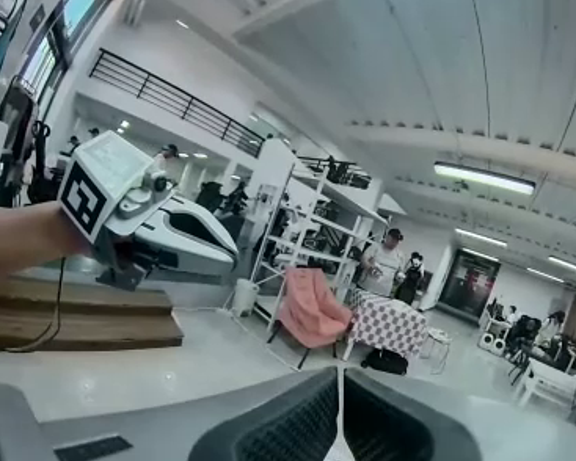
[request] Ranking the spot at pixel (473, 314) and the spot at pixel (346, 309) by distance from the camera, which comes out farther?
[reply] the spot at pixel (473, 314)
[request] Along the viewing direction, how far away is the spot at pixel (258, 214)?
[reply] about 1025 centimeters
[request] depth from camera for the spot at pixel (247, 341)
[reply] about 320 centimeters
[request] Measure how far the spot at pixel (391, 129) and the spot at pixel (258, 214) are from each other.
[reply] about 723 centimeters
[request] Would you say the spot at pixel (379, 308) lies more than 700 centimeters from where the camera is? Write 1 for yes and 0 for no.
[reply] 0
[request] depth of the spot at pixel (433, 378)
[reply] about 322 centimeters
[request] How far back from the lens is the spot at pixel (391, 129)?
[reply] about 378 centimeters
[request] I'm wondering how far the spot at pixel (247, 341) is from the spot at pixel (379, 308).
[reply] about 196 centimeters
